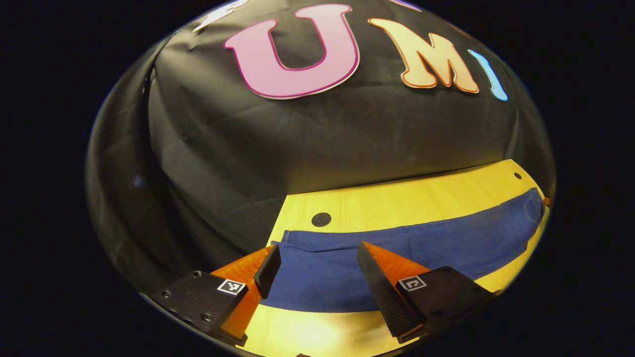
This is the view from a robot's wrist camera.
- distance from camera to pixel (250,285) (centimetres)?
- The camera is 7.1 centimetres from pixel (250,285).
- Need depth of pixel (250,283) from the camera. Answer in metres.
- Maybe 0.073 metres.
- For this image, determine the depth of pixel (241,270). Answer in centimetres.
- 8.7 centimetres.
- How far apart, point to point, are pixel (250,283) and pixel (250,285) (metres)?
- They're about 0.002 metres apart.
